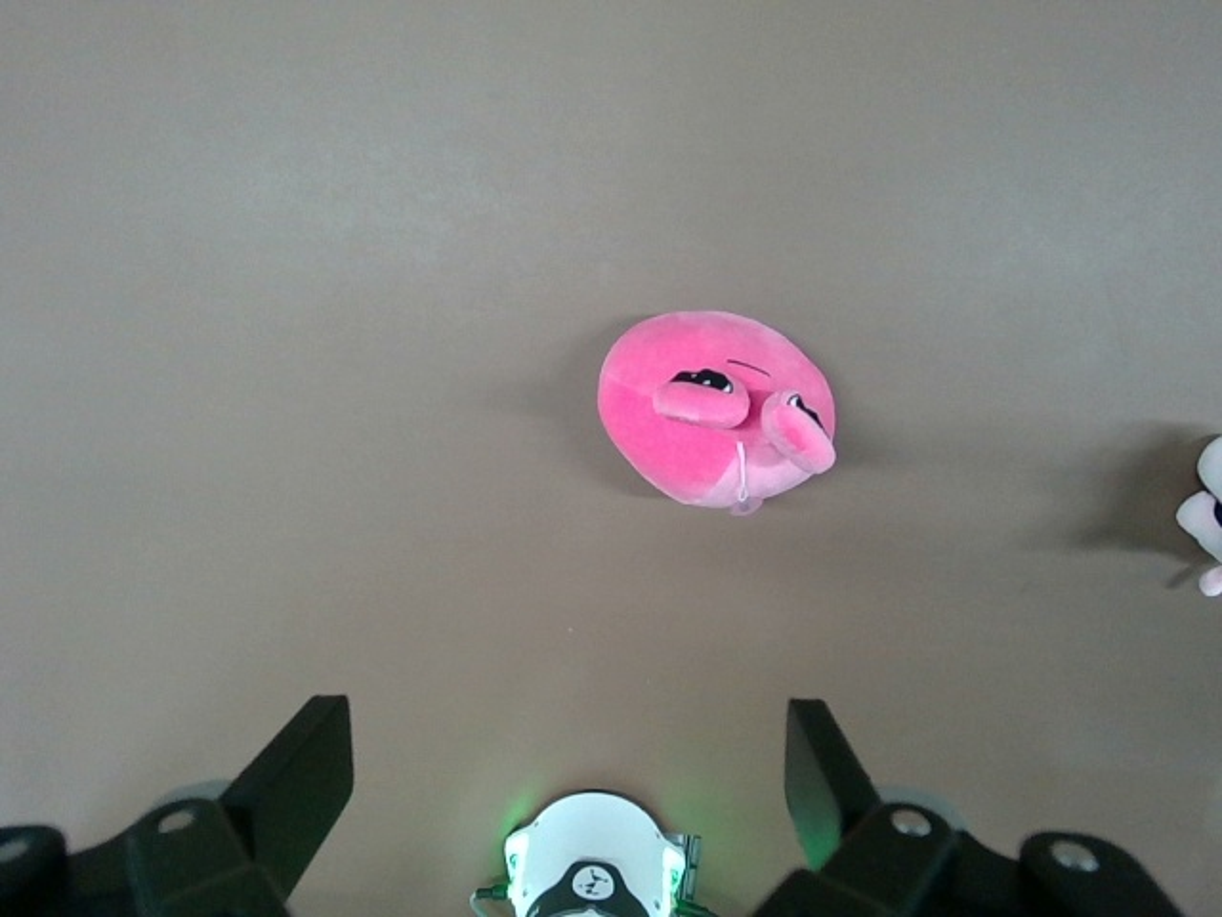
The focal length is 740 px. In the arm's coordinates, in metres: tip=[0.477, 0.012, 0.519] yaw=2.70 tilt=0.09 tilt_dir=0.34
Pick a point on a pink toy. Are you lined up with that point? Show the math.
Pink toy: at (713, 411)
Where the gripper would land: (636, 466)
Offset right in the picture ≈ 0.053 m
Offset up in the picture ≈ 0.049 m
Picture right, in the arm's axes = (cos(yaw), sin(yaw)) = (cos(2.70), sin(2.70)) = (-0.904, 0.427)
Picture up, in the arm's axes = (-sin(yaw), cos(yaw)) = (-0.427, -0.904)
Move = offset right * picture right + offset up * picture up = 0.053 * (-0.904, 0.427) + 0.049 * (-0.427, -0.904) = (-0.069, -0.022) m
Goal = tip + move = (0.477, 0.012) + (-0.069, -0.022) = (0.408, -0.010) m
Distance to move = sqrt((-0.069)^2 + (-0.022)^2) = 0.072 m
Lined up (within 0.02 m)? 0.072 >= 0.02, so no
